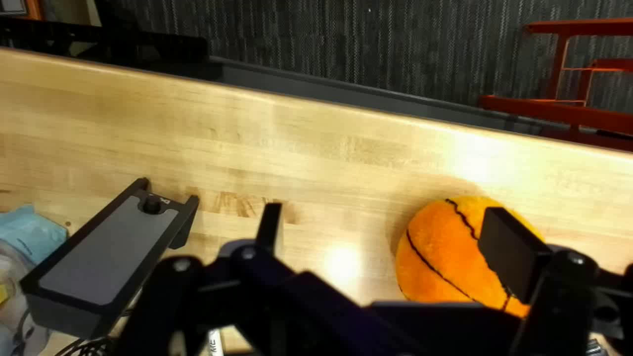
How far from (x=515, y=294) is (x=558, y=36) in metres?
1.778

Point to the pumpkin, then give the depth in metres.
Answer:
(440,257), 0.324 metres

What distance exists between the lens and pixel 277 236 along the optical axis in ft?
0.430

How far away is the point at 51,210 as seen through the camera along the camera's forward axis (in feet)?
1.303

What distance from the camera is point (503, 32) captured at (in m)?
1.511

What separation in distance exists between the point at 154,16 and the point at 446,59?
1236mm

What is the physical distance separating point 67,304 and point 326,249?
0.802ft

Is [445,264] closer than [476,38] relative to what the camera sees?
Yes

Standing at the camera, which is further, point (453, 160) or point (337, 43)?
point (337, 43)

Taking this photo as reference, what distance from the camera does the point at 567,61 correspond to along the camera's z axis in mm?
1542

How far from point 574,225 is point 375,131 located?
24.4 centimetres

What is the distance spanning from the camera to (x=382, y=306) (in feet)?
0.309

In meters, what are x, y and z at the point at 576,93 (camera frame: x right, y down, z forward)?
(1.126, -0.370, 1.573)

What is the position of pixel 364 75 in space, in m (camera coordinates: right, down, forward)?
(0.206, -0.447, 1.573)

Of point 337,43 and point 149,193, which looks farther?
point 337,43

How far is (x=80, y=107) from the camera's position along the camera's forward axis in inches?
14.34

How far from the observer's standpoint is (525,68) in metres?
1.557

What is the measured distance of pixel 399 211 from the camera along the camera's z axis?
393 millimetres
